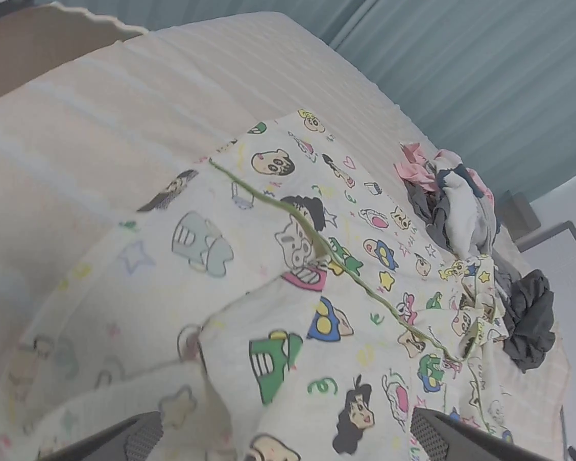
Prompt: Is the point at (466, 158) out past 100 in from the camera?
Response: No

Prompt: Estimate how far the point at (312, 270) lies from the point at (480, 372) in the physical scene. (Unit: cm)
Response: Straight line: 34.1 cm.

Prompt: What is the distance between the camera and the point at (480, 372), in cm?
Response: About 30.7 cm from the camera.

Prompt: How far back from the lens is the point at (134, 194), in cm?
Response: 17.9 cm or so.

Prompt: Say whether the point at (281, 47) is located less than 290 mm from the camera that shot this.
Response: No

